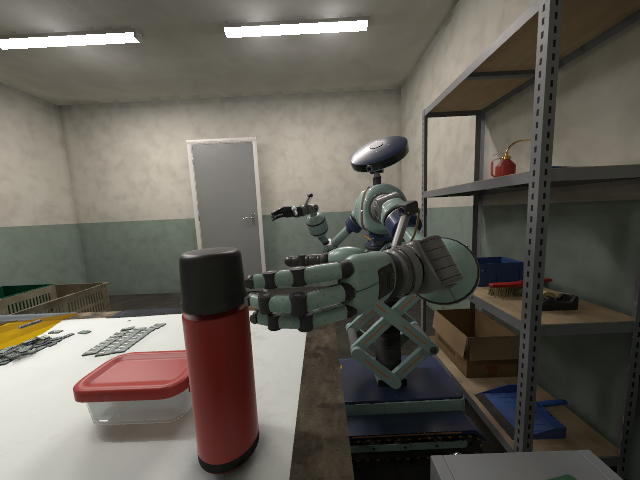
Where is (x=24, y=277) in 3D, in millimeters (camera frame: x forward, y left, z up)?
(2678, 3344, -424)

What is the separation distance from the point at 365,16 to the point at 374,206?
195.8 centimetres

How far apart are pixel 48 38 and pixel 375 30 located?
270.3 cm

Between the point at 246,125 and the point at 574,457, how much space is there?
3.603 meters

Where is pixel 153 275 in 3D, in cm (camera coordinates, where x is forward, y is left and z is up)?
(337.2, 237.2, -50.6)

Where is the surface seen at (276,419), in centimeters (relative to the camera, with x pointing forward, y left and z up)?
(35.4, 6.5, -26.8)

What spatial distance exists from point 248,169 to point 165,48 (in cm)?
133.4

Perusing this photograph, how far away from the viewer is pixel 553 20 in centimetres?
71.0

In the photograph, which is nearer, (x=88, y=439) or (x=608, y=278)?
(x=88, y=439)

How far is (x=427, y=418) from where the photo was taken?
103.8 cm

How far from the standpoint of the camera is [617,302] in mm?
900

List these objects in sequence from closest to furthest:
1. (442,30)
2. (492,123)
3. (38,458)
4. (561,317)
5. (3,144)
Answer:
(38,458) → (561,317) → (492,123) → (442,30) → (3,144)

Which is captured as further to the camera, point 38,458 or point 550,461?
point 550,461

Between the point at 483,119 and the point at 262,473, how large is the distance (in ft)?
6.697

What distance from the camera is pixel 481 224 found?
1.644 m

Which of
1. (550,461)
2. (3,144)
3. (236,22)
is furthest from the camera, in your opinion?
(3,144)

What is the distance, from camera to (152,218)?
10.761 ft

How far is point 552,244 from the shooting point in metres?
1.144

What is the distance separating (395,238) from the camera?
0.322 m

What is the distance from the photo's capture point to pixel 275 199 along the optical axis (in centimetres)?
324.4

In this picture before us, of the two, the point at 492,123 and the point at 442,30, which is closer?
the point at 492,123

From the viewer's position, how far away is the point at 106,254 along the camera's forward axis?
3.339m

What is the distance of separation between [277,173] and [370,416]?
111.97 inches
